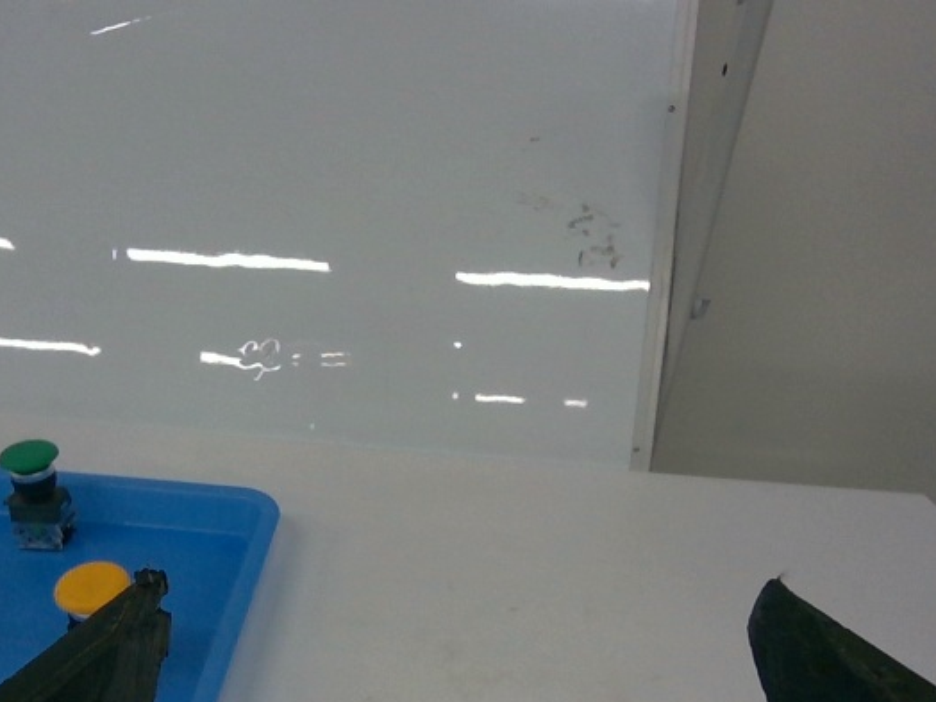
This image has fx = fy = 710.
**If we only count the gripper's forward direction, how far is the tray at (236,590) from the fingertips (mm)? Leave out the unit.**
269

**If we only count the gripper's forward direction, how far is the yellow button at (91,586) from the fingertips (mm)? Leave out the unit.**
215

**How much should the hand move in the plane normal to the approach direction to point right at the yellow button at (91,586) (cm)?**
left by 17.8, down by 18.9

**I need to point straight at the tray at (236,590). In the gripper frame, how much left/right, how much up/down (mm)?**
left by 116, down by 239

